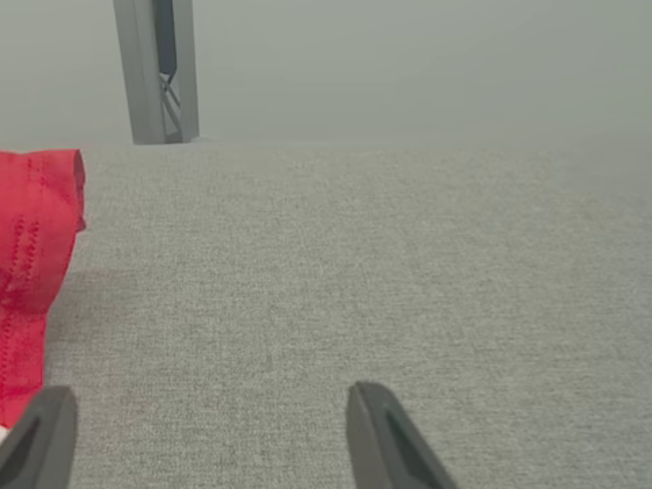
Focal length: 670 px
Question: farther from camera: the spot at column 572, row 438 than the spot at column 522, row 82? True or false?
Answer: false

Question: distance from camera to the spot at column 390, row 237?
Answer: 0.311 m

Question: From the camera's point of view, is the spot at column 341, row 253 or the spot at column 224, row 419 farther away?
Answer: the spot at column 341, row 253

Question: Give an estimate of the distance between the spot at column 417, row 253 and the spot at column 341, row 253.
Answer: 0.032 m

Question: Where along the depth axis is the spot at column 417, row 253, counting from the camera?
Answer: 0.300 m

Question: So how far away from us is the spot at column 173, row 280 in this picture?
Answer: 0.269 m

